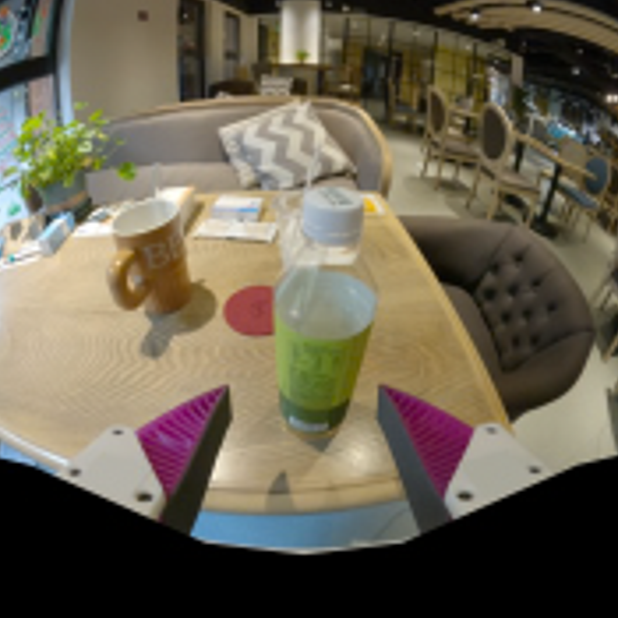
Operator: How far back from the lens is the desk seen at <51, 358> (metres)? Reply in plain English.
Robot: Depth: 0.30 metres.
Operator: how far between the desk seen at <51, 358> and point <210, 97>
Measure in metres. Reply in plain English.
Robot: They're about 4.24 metres apart.
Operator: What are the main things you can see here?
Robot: Bottle, mug, table, potted plant, sofa, cushion, chairs, gripper fingers
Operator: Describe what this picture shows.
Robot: A gripper with two magenta-padded fingers faces a bottle with a green label on a wooden table, with a mug and a plant nearby and seating in a café-like room behind.
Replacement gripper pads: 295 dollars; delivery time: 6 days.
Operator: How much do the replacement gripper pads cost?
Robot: The replacement gripper pads cost 295 dollars.
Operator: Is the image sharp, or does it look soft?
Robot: It looks soft and low in resolution, so fine details and small text are blurry.
